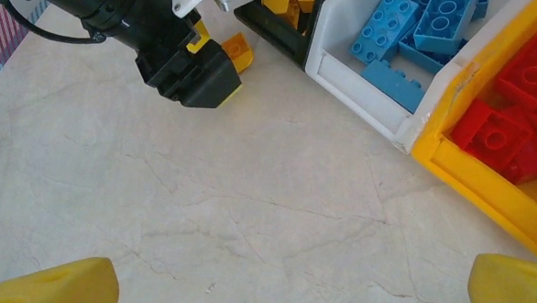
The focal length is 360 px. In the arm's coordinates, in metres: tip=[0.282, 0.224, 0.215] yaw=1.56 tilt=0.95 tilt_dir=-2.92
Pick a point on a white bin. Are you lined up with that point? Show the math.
White bin: pixel (359, 92)
Spot straight below the gripper: (374, 299)
Error right in the image ≈ 0.009 m, after correcting for the viewing angle (in raw pixels, the point is left of the landing spot)
Error up in the image ≈ 0.150 m
Image right, in the arm's axes = (cos(yaw), sin(yaw)) = (cos(1.56), sin(1.56)) = (0.011, 1.000)
Image up, in the arm's axes = (-sin(yaw), cos(yaw)) = (-1.000, 0.011)
Move = error right * image right + error up * image up = 0.009 * (0.011, 1.000) + 0.150 * (-1.000, 0.011) = (-0.150, 0.011) m
Goal = tip + move = (0.282, 0.224) + (-0.150, 0.011) = (0.132, 0.235) m
Length of the move = sqrt((-0.150)^2 + 0.011^2) = 0.150 m
Lined up (within 0.02 m)? 0.150 >= 0.02, so no
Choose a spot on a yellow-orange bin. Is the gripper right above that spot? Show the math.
Yellow-orange bin: pixel (497, 197)
Spot straight below the gripper: (374, 299)
Error right in the image ≈ 0.088 m
Error up in the image ≈ 0.057 m
Image right, in the arm's axes = (cos(yaw), sin(yaw)) = (cos(1.56), sin(1.56)) = (0.011, 1.000)
Image up, in the arm's axes = (-sin(yaw), cos(yaw)) = (-1.000, 0.011)
Move = error right * image right + error up * image up = 0.088 * (0.011, 1.000) + 0.057 * (-1.000, 0.011) = (-0.056, 0.089) m
Goal = tip + move = (0.282, 0.224) + (-0.056, 0.089) = (0.226, 0.313) m
Length of the move = sqrt((-0.056)^2 + 0.089^2) = 0.105 m
Lined up (within 0.02 m)? 0.105 >= 0.02, so no
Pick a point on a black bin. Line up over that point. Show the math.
Black bin: pixel (285, 41)
Spot straight below the gripper: (374, 299)
Error right in the image ≈ -0.054 m
Error up in the image ≈ 0.222 m
Image right, in the arm's axes = (cos(yaw), sin(yaw)) = (cos(1.56), sin(1.56)) = (0.011, 1.000)
Image up, in the arm's axes = (-sin(yaw), cos(yaw)) = (-1.000, 0.011)
Move = error right * image right + error up * image up = -0.054 * (0.011, 1.000) + 0.222 * (-1.000, 0.011) = (-0.223, -0.052) m
Goal = tip + move = (0.282, 0.224) + (-0.223, -0.052) = (0.059, 0.172) m
Length of the move = sqrt((-0.223)^2 + (-0.052)^2) = 0.229 m
Lined up to begin with (within 0.02 m)? 0.229 >= 0.02, so no
